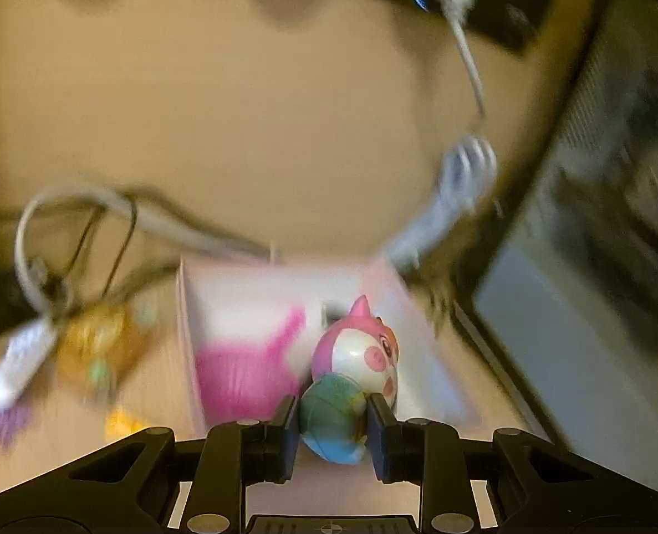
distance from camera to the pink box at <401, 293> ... 38cm
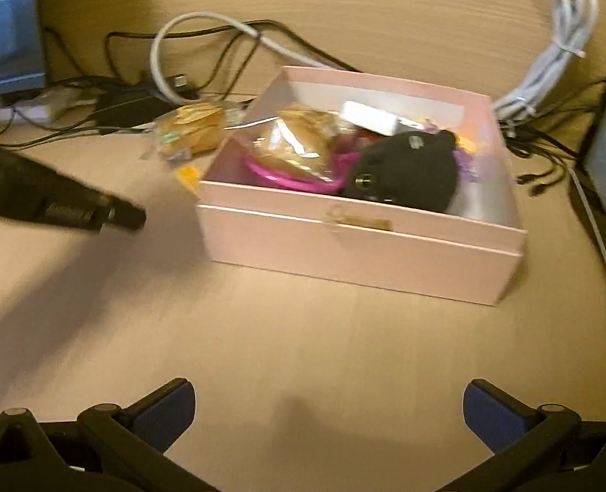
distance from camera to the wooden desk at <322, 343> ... 25cm
